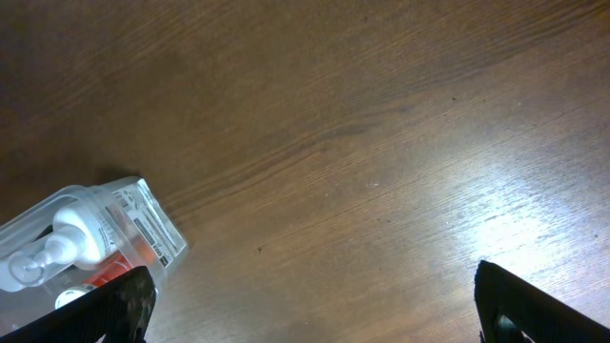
### Please estimate the fingertips' distance from the container at (x=111, y=213). Measure in millimetres. Answer in a sentence.
The gap from the gripper tips to the container at (x=111, y=213) is around 250 mm.

